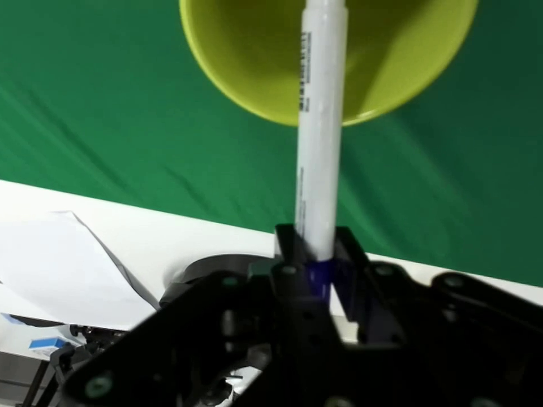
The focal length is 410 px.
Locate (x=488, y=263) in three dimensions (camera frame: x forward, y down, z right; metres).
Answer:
(0.396, 0.055, 0.198)

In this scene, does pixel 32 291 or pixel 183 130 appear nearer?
pixel 183 130

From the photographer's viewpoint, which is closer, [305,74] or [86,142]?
[305,74]

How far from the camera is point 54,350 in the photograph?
86.1 centimetres

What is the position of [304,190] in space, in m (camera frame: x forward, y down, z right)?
(0.151, -0.005, 0.012)

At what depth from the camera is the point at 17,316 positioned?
2.420ft

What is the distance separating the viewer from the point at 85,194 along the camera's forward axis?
37.2 centimetres

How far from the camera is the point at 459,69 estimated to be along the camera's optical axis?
24.0cm

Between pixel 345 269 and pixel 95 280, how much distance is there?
1.639 ft

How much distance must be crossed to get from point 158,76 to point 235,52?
12.5 cm

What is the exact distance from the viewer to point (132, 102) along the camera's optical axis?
27.9 centimetres

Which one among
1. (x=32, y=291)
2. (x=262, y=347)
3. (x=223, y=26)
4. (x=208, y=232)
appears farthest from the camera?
(x=32, y=291)

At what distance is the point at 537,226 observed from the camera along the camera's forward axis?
1.133 ft

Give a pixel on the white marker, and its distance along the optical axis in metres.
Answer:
(320, 125), 0.141 metres

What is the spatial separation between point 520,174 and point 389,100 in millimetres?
203

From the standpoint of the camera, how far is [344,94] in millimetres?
157

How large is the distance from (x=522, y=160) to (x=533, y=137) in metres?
0.02

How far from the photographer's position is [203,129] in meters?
0.29
